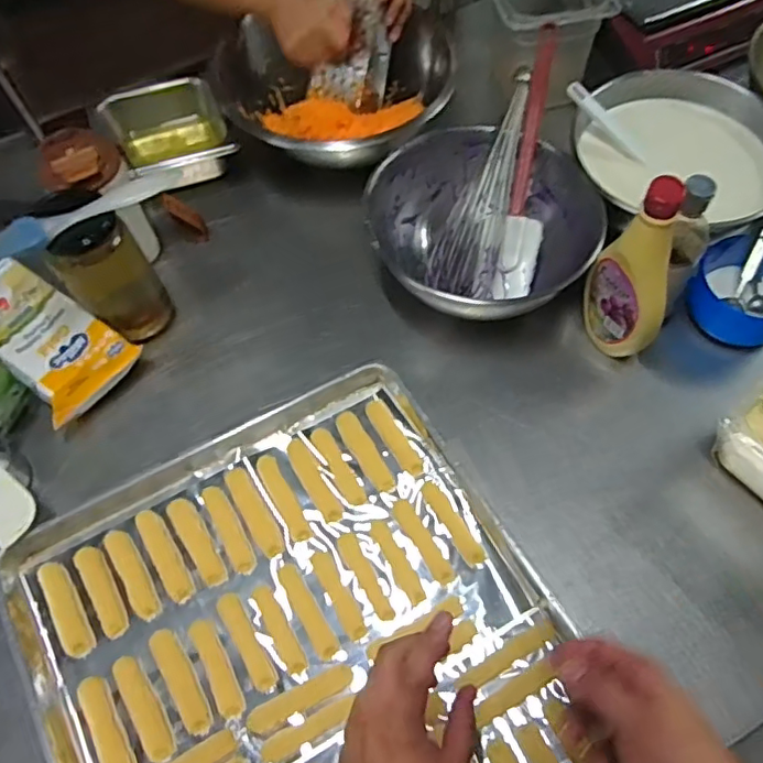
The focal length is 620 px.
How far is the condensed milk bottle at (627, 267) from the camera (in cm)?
67.4
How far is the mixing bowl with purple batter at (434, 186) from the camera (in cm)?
78.9
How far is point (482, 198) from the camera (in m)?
0.753
